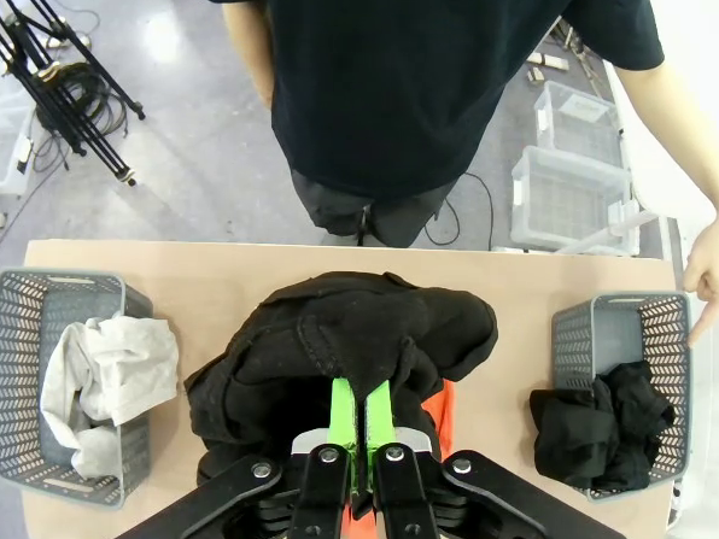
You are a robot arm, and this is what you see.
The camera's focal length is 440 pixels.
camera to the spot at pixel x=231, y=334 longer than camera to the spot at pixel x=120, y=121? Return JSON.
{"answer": false}
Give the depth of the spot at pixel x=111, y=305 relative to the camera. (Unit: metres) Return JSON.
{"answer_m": 0.581}
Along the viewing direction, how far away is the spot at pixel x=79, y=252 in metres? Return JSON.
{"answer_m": 0.598}
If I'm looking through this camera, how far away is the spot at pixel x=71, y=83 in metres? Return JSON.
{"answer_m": 1.522}
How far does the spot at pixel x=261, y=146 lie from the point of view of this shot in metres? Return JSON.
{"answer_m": 1.583}
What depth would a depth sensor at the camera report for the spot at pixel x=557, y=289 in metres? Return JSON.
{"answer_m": 0.672}
